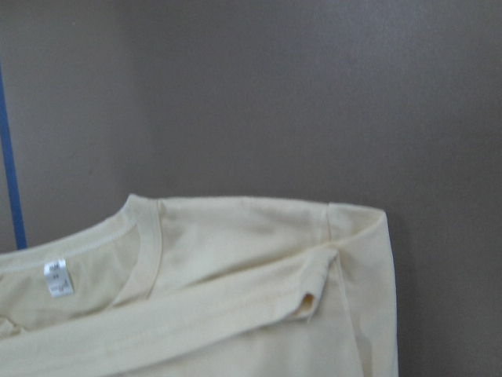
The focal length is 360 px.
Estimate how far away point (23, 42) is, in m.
0.296
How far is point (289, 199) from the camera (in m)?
0.226
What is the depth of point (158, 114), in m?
0.257
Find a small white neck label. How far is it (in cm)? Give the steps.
Pixel: (56, 275)
Edges: (52, 260), (62, 295)
Span in the image = √((62 − 52)² + (295 − 260)²) = 36 px
Real span ≈ 2.7 cm
Distance = focal length × real span / span in the image = 360 × 2.7 / 36 = 27.0 cm
